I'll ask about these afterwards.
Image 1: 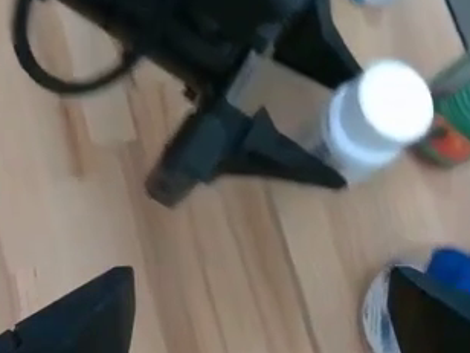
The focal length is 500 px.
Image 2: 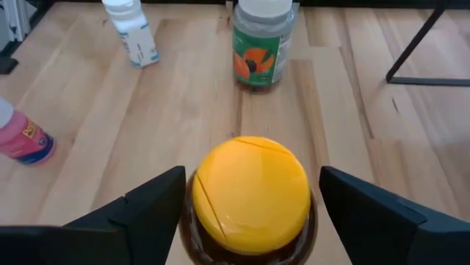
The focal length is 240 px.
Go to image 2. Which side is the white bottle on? left
